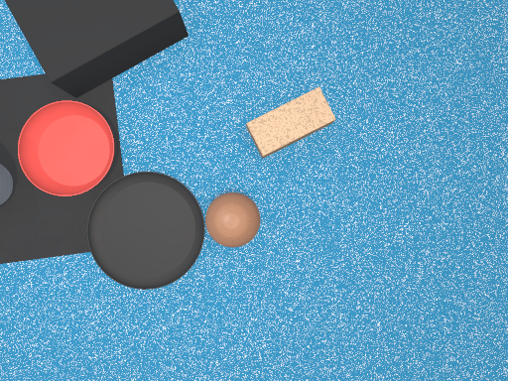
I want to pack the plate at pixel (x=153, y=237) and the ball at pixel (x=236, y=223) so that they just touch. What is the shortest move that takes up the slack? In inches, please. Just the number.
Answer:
0.4
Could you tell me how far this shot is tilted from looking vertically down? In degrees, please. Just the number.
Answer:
2
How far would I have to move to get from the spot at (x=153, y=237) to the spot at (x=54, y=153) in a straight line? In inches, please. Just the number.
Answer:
6.7
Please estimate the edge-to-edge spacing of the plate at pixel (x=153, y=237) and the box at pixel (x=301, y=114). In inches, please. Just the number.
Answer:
4.0
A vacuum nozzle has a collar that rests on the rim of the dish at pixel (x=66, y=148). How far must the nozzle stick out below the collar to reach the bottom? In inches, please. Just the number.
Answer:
0.7
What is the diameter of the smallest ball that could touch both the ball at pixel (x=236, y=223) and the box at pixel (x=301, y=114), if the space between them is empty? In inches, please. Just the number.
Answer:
2.1
